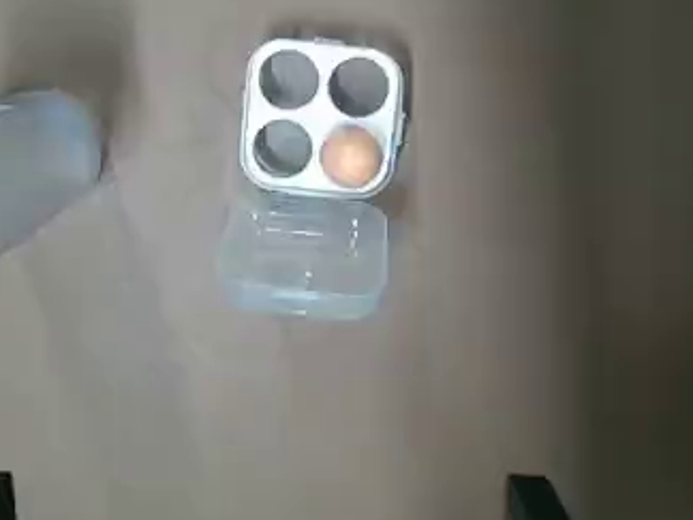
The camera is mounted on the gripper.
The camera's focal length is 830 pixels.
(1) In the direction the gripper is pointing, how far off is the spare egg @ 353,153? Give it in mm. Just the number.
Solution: 401
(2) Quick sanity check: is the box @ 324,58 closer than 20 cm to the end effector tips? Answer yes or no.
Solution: no
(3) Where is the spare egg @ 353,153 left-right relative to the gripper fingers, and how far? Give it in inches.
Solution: right 1.2
